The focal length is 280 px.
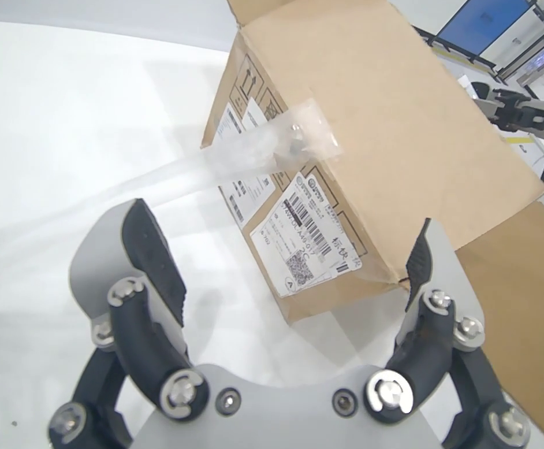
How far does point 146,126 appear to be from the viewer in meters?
0.331

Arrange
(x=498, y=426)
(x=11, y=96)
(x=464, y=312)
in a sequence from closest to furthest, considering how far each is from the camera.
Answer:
(x=498, y=426) < (x=464, y=312) < (x=11, y=96)

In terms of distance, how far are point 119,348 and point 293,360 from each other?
9.57 inches

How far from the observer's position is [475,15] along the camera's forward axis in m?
2.911

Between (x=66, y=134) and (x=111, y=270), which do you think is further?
(x=66, y=134)

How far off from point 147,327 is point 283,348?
235 millimetres

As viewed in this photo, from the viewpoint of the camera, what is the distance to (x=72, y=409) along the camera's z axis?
0.234ft

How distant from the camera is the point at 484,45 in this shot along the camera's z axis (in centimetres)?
345.4

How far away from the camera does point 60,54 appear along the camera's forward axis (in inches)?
12.62

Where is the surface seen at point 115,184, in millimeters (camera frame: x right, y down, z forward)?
(-161, -42, 286)

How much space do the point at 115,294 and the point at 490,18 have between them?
4.822 metres

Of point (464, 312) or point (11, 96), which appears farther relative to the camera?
point (11, 96)

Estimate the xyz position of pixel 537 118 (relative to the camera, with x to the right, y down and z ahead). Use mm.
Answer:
(342, -136, 312)

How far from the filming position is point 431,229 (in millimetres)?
108

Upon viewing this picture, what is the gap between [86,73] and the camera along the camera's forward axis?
32.5 centimetres

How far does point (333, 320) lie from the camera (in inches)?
12.70

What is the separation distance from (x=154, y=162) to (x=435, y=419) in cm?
45.8
